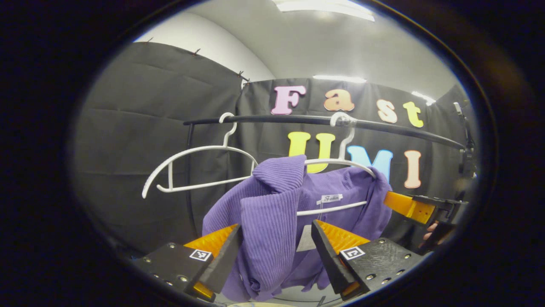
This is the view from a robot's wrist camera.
1. Looking from the camera, how much further away is the point at (294, 56) than the point at (366, 99)? Reply in plain English.
The front-to-back separation from the point at (366, 99) back to the point at (294, 56) is 30.9 inches.
2. Looking from the camera, how much further away is the point at (224, 168) than the point at (236, 118)? Reply in plain English.
The front-to-back separation from the point at (236, 118) back to the point at (224, 168) is 28.3 inches.
3. Looking from the camera, how much further away is the point at (300, 97) than the point at (191, 119)? Reply in plain English.
The front-to-back separation from the point at (191, 119) back to the point at (300, 97) is 7.6 inches.
4. Please give distance of the point at (191, 119) from the point at (294, 56). Reply in plain English.
The Euclidean distance from the point at (191, 119) to the point at (294, 56) measures 76.9 inches.
5. I want to know how far the point at (366, 103) is from the camera. Reply in plain English.
From where the picture was taken, the point at (366, 103) is about 33.7 inches away.
6. Taking depth into account, what's the distance between the point at (236, 118) and the point at (224, 168)? Reply in plain English.
As the crow flies, the point at (236, 118) to the point at (224, 168) is 31.8 inches.
